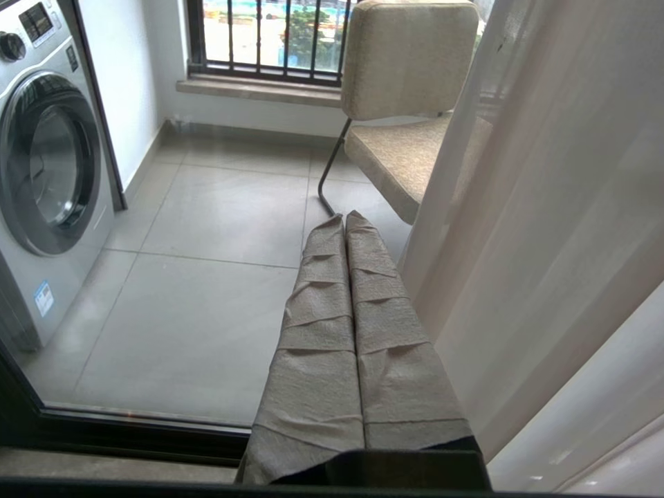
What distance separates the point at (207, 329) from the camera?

Its depth is about 138.1 cm.

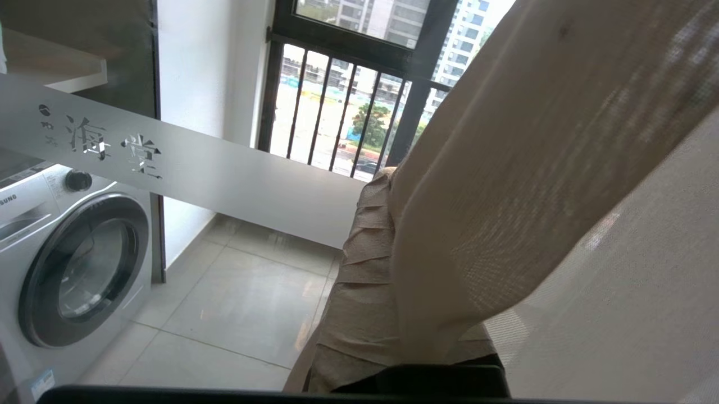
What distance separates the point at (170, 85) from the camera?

Its depth is about 130.6 cm.

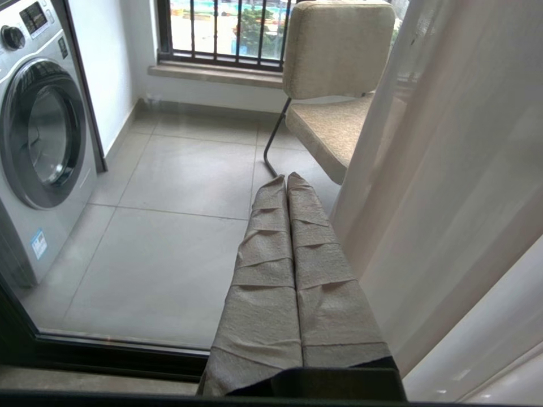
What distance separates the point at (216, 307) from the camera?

Its depth is about 129.1 cm.

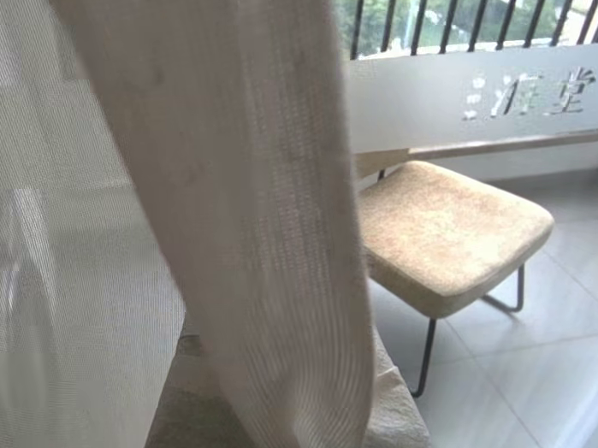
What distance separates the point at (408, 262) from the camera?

Its depth is about 160.2 cm.

